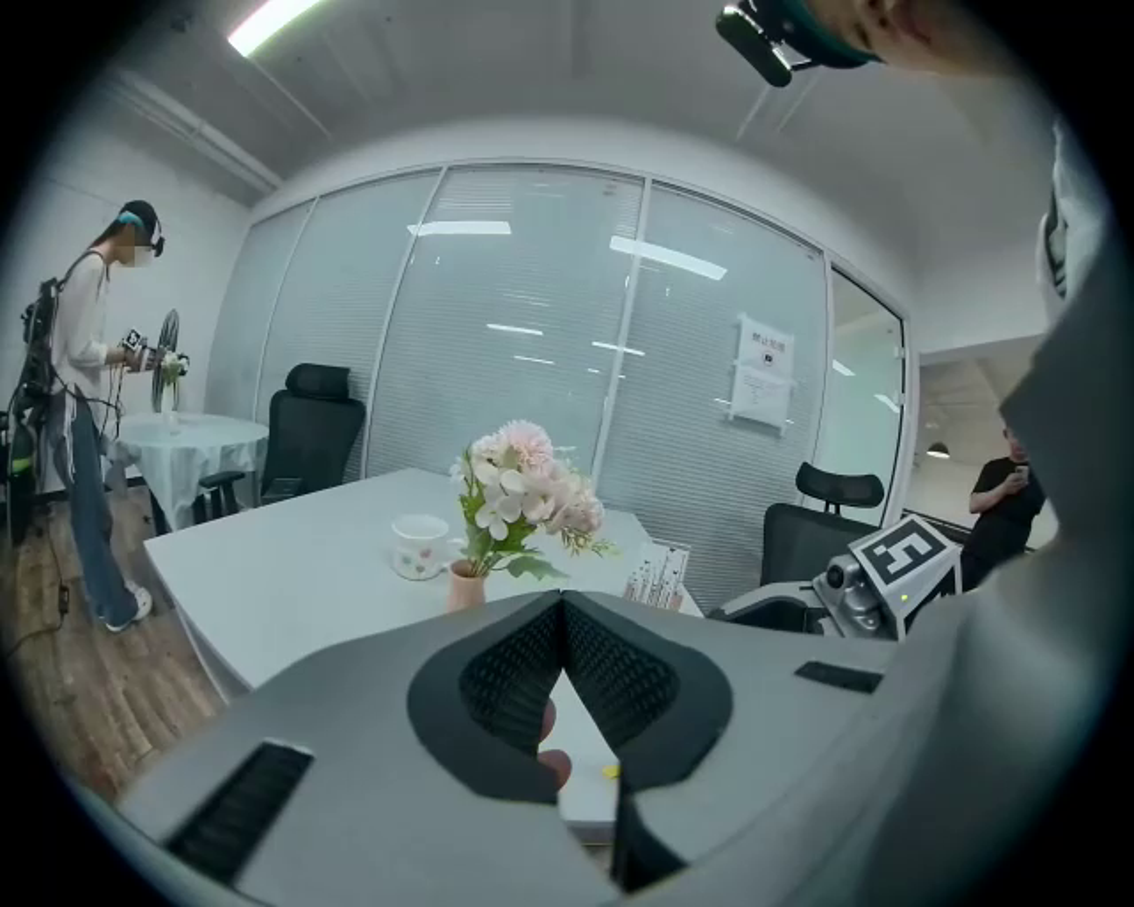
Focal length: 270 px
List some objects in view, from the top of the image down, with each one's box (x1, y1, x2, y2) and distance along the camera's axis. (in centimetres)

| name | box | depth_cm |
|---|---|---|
| white paper sign | [737, 315, 794, 379] | 105.0 |
| white paper sign | [730, 365, 792, 429] | 107.4 |
| pink flower bouquet | [450, 422, 613, 579] | 21.2 |
| white mug | [392, 514, 452, 581] | 39.7 |
| pink vase | [447, 560, 485, 613] | 26.2 |

